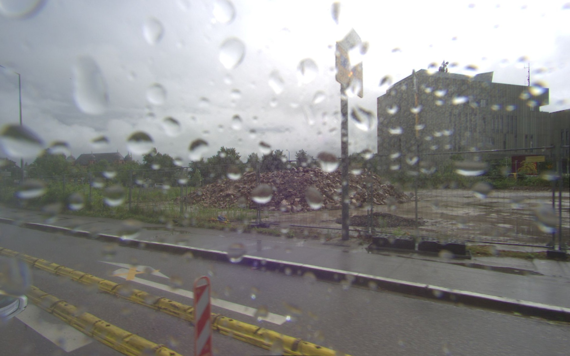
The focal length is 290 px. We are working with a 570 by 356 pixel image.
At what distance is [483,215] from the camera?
1208cm

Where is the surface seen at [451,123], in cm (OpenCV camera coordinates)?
(3782, -1301, 6628)

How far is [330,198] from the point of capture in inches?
609

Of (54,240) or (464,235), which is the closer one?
(464,235)

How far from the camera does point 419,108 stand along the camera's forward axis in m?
6.16

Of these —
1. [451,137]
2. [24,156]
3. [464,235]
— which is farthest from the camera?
[451,137]

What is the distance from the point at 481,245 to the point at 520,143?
8488 cm

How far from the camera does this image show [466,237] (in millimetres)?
7488

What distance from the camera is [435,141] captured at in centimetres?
6512

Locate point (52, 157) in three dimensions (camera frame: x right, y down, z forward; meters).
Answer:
(-26.90, -2.92, 33.67)

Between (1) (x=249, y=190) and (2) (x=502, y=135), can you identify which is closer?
(1) (x=249, y=190)

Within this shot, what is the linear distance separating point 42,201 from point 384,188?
22.3m

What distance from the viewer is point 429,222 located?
1003cm

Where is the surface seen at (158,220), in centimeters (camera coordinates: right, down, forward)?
(-477, 136, 1101)

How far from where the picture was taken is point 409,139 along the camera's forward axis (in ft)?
225

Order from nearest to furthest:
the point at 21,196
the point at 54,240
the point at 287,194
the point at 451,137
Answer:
the point at 54,240 < the point at 287,194 < the point at 21,196 < the point at 451,137

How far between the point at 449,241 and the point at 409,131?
2728 inches

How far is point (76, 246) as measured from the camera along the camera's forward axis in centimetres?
768

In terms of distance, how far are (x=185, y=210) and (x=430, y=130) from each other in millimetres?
65915

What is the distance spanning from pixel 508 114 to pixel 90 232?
87690mm

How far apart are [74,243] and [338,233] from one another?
749 centimetres

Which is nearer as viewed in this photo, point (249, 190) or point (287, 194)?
point (287, 194)

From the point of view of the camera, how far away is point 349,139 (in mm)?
6760
